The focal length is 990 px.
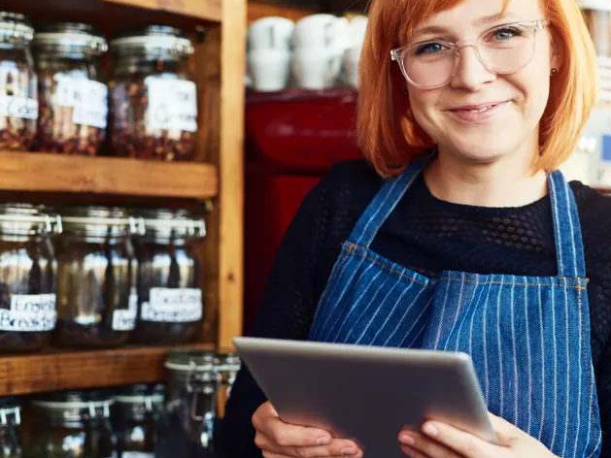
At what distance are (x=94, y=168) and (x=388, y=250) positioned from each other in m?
0.46

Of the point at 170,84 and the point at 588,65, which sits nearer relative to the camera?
the point at 588,65

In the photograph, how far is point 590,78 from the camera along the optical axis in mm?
1234

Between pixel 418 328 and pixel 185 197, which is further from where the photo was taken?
pixel 185 197

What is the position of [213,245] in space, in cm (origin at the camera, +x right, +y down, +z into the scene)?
(-15, 3, 159)

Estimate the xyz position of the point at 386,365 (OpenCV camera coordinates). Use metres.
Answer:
(0.07, 0.12, 0.86)

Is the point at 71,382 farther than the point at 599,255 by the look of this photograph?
Yes

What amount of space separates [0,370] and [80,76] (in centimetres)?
44

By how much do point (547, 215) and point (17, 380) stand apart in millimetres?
738

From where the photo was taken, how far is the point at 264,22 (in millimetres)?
1707

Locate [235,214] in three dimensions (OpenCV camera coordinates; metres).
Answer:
(-0.11, -0.02, 1.59)

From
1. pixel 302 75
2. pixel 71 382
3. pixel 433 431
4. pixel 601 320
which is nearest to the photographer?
pixel 433 431

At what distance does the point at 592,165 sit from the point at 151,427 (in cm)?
87

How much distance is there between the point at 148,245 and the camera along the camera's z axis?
60.4 inches

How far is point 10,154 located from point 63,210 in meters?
0.14

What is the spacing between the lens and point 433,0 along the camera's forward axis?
3.68 ft

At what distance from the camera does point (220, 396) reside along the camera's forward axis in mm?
1510

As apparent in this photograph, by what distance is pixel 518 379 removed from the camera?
1.13 m

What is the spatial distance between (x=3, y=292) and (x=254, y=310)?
1.59 feet

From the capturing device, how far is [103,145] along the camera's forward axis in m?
1.57

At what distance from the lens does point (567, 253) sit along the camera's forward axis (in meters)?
1.16

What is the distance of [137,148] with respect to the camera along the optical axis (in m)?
1.51

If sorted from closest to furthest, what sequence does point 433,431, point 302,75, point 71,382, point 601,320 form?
1. point 433,431
2. point 601,320
3. point 71,382
4. point 302,75
